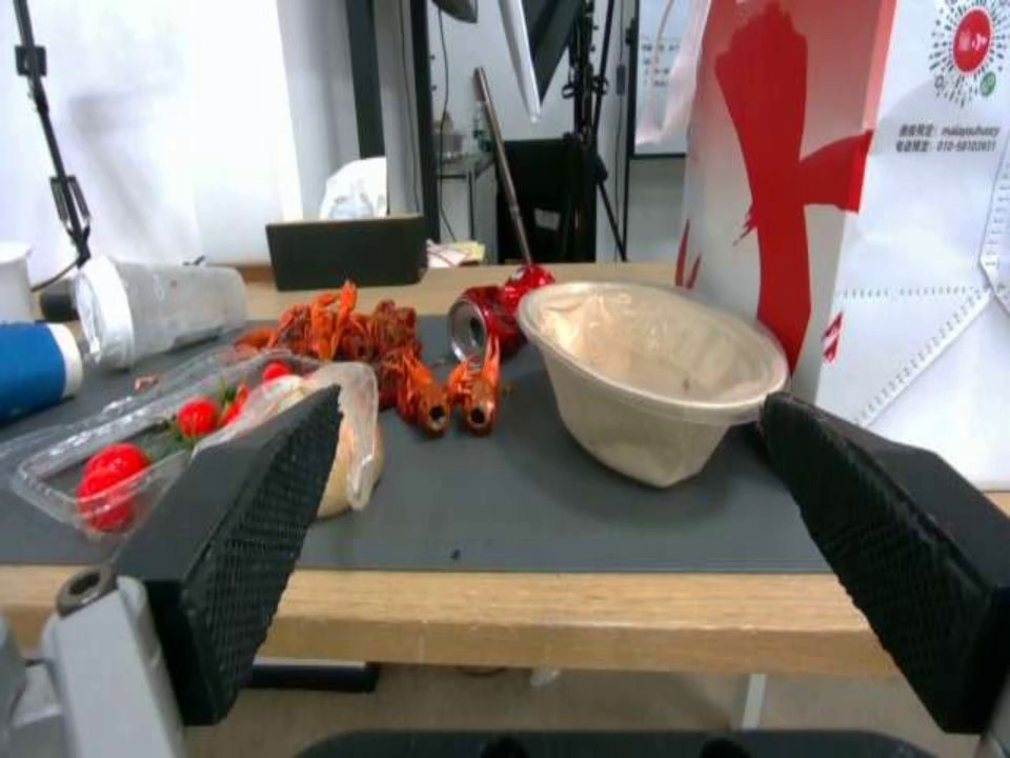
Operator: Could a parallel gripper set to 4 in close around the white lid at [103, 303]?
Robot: Yes.
